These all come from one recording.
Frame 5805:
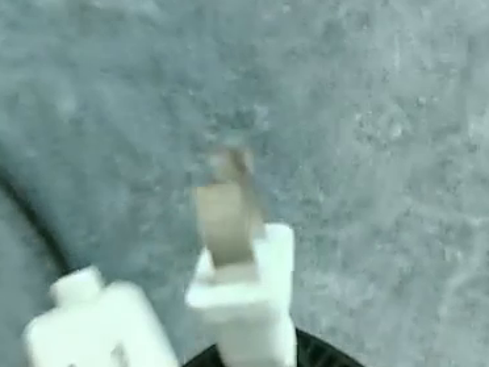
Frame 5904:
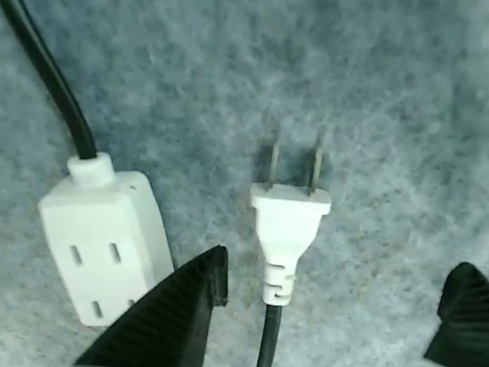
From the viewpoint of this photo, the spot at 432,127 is 101 mm away.
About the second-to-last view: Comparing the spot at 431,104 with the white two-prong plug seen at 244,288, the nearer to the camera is the white two-prong plug seen at 244,288.
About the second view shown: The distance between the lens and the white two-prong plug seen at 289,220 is 107 mm.
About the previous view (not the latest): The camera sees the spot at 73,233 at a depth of 170 mm.
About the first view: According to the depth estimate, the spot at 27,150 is 174 mm from the camera.
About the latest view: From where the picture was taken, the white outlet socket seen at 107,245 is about 108 mm away.
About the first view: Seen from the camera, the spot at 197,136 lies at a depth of 172 mm.
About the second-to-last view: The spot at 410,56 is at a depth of 173 mm.
